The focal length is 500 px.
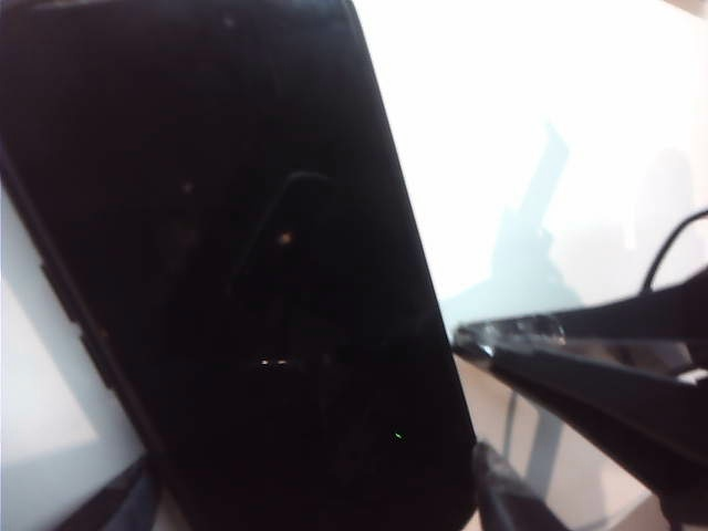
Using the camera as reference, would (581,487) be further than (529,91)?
Yes

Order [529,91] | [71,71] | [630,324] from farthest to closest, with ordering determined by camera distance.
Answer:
1. [529,91]
2. [630,324]
3. [71,71]

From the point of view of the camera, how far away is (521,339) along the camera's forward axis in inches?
5.24

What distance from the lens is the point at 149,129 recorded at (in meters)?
0.10

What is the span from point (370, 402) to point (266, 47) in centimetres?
8.7

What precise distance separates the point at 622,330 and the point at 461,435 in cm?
5.5

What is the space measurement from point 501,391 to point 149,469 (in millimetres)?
124

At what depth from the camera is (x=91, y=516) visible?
82mm

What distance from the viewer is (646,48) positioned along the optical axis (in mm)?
232

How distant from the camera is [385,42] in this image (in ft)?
0.45

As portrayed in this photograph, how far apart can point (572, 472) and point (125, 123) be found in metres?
0.22

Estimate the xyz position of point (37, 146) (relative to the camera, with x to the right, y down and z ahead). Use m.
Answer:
(-0.055, -0.020, 0.085)

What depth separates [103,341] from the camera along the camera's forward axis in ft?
0.30

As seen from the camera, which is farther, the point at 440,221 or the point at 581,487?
the point at 581,487

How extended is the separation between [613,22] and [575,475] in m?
0.19

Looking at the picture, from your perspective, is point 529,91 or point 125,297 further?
point 529,91

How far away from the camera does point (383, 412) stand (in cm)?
13.2

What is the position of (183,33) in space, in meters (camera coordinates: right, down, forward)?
(-0.035, -0.045, 0.097)

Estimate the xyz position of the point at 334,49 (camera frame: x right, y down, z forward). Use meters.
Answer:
(-0.007, -0.051, 0.118)

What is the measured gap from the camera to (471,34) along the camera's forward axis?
0.516ft

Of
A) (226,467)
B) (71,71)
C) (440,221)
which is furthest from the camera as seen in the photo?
(440,221)

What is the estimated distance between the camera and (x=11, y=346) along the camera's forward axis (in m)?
0.09

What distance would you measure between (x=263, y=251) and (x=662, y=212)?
0.23 m
